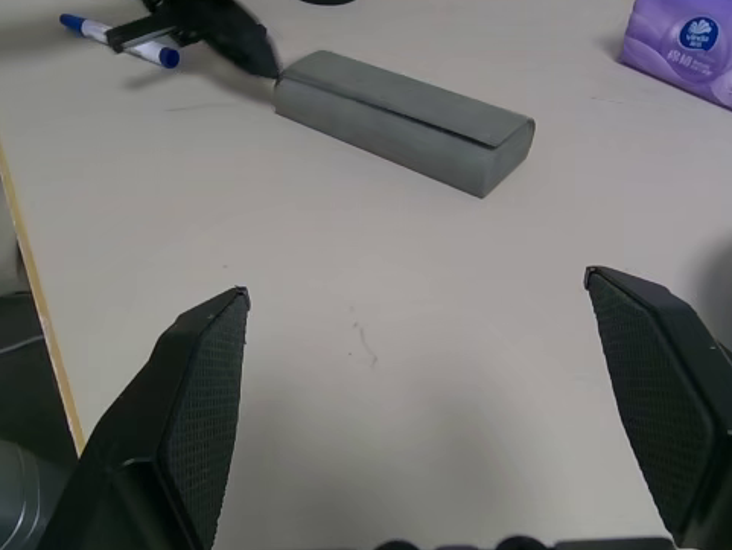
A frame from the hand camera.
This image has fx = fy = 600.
Point (656, 348) sits 95 mm from the camera.
The range from the camera to point (712, 5) is 407 mm.
The range from the camera to point (499, 288) is 279 mm.
